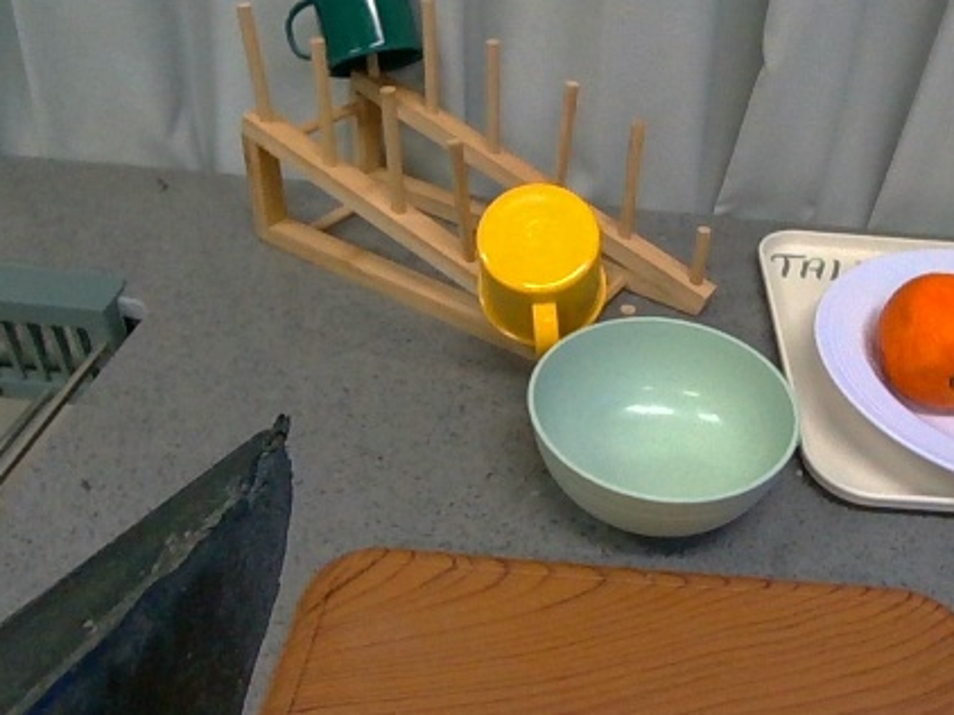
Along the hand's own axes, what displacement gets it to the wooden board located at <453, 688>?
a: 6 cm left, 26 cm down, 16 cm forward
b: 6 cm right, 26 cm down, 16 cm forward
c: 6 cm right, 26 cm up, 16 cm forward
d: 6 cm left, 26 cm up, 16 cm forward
a
